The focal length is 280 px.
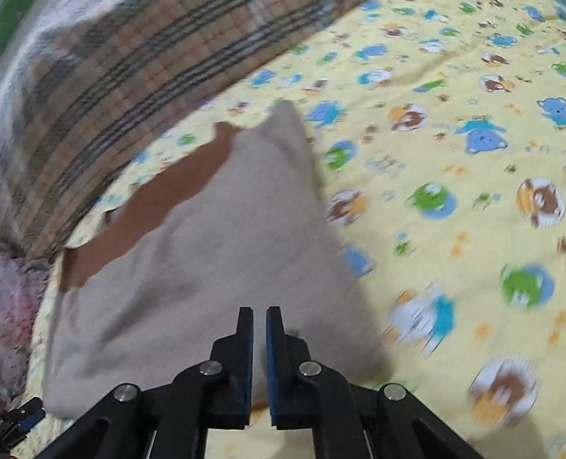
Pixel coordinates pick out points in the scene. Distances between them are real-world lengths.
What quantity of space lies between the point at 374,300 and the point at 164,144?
38.8cm

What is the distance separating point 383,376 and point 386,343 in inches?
0.61

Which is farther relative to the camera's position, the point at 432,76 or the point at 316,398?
the point at 432,76

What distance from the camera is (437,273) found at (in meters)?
0.121

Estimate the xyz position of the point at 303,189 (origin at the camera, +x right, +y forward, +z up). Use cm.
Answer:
(1.3, 16.8, 2.5)

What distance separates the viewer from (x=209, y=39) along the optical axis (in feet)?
1.062

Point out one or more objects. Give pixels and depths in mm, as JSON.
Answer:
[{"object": "plaid blanket", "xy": [153, 65], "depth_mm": 333}]

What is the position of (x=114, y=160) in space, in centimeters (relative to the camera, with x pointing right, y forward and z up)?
(-30.8, 42.8, 13.4)

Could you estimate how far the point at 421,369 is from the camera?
0.315 feet

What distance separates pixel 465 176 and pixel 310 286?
0.116 metres

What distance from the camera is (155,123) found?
40.5 centimetres

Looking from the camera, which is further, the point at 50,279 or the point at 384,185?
the point at 50,279

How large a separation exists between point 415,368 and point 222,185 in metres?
0.184

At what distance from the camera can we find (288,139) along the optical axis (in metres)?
0.212

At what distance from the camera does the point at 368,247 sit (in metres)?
0.155

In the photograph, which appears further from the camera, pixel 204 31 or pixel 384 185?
pixel 204 31

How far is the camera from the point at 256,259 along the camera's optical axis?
16.5cm

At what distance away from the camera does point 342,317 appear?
0.115 metres
